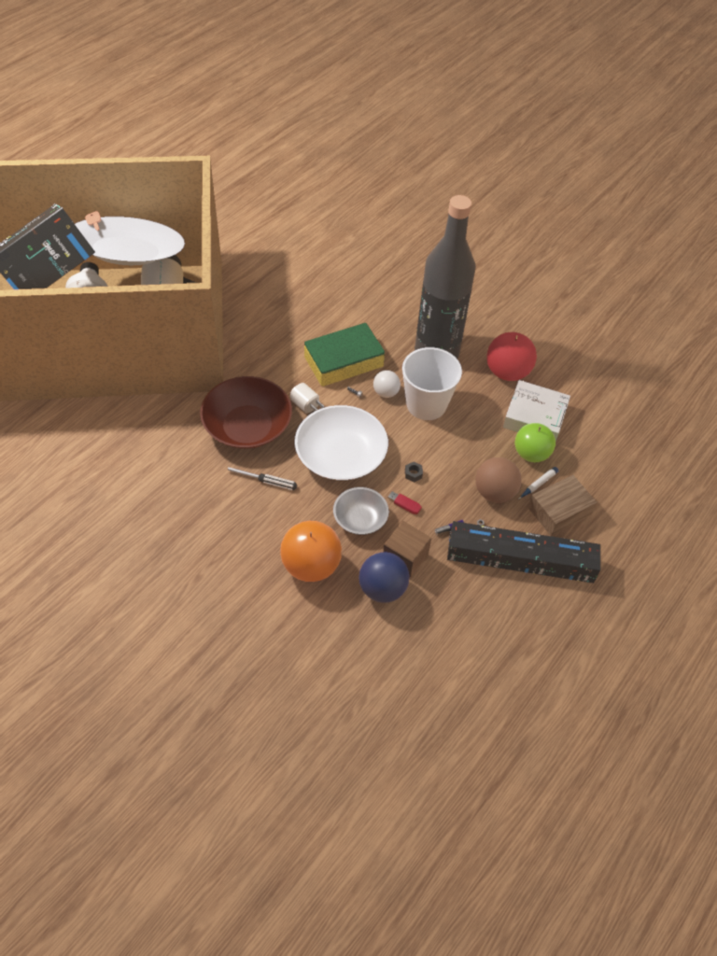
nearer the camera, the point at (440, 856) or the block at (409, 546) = point at (440, 856)
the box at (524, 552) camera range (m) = 1.27
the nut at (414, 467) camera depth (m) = 1.38
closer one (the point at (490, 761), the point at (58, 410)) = point at (490, 761)
